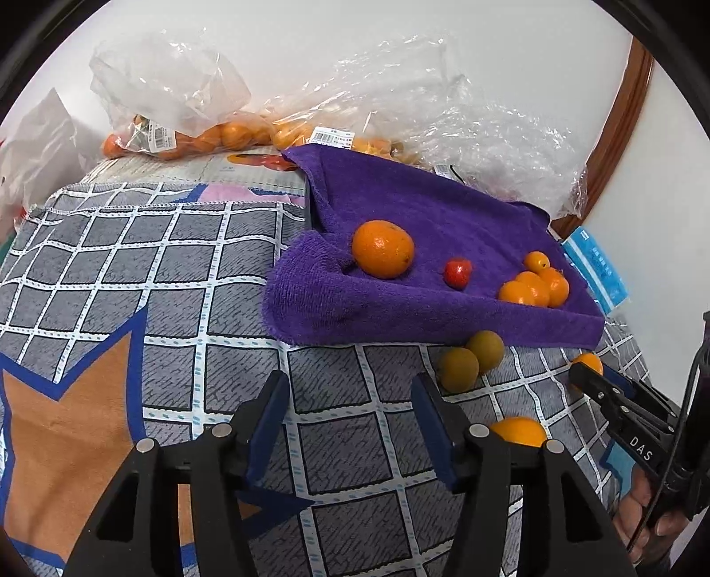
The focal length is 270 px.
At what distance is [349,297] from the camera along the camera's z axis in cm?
12.5

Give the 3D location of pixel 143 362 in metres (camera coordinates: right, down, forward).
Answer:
(-0.098, 0.026, 0.101)

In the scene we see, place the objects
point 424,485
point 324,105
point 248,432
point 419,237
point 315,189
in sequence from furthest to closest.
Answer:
1. point 324,105
2. point 419,237
3. point 315,189
4. point 424,485
5. point 248,432

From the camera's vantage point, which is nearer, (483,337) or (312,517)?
(312,517)

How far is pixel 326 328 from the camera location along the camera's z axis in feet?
0.432

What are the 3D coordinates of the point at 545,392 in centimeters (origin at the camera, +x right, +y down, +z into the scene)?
(14.8, 6.4, 16.1)

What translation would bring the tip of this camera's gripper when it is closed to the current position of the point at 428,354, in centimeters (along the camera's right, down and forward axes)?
(4.7, -0.7, 2.6)

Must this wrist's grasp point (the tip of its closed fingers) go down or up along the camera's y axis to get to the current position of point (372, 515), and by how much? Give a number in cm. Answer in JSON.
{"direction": "down", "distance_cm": 5.0}

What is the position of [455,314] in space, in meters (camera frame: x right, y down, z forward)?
(0.059, 0.004, 0.145)

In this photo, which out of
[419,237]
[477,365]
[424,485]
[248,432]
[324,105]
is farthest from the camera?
[324,105]

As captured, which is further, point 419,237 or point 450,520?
point 419,237

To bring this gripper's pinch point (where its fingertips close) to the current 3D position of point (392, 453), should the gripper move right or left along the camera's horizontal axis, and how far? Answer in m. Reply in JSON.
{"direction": "right", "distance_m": 0.019}

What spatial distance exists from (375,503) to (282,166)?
311mm

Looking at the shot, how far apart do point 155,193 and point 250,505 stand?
24.6cm

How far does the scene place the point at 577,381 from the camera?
0.494ft

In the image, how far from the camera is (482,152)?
0.997ft

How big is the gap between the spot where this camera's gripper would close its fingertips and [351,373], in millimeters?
3

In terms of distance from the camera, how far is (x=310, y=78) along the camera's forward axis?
265 millimetres

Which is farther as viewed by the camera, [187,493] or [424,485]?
[424,485]

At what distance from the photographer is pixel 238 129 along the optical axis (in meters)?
0.265

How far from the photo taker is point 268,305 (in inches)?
4.75

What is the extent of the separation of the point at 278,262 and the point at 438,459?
0.344 ft

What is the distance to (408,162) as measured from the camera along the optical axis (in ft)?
1.043

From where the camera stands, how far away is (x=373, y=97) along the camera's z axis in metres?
0.284

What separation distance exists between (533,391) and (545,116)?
556 mm

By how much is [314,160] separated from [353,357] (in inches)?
6.79

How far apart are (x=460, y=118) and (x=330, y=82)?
0.617ft
